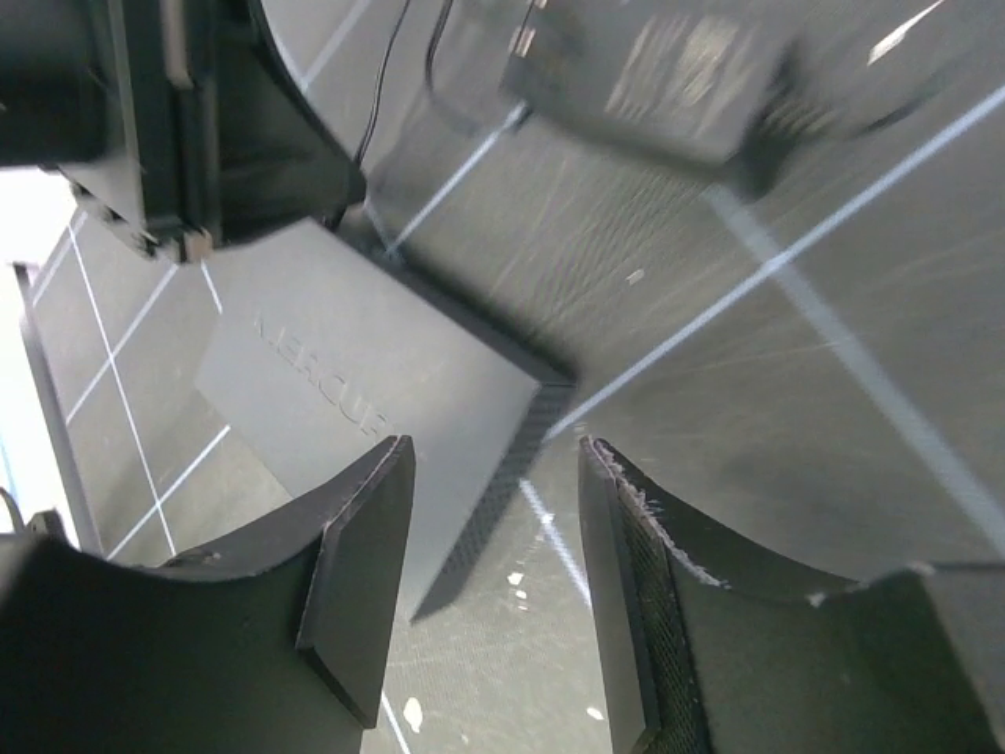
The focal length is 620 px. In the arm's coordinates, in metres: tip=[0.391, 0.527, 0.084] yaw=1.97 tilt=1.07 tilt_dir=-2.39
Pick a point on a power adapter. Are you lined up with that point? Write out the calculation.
Power adapter: pixel (682, 85)
Spot straight below the gripper: (598, 446)
Offset right in the image ~ 0.044 m
Offset up in the image ~ 0.088 m
Image right, in the arm's axes = (cos(yaw), sin(yaw)) = (cos(1.97), sin(1.97)) = (-0.389, 0.921)
Image up, in the arm's axes = (-sin(yaw), cos(yaw)) = (-0.921, -0.389)
Move = offset right * image right + offset up * image up = 0.044 * (-0.389, 0.921) + 0.088 * (-0.921, -0.389) = (-0.098, 0.006) m
New position = tip + move = (0.391, 0.527) + (-0.098, 0.006) = (0.293, 0.533) m
Length of the move = sqrt((-0.098)**2 + 0.006**2) = 0.098 m
Lined up (within 0.02 m)? 0.098 >= 0.02, so no
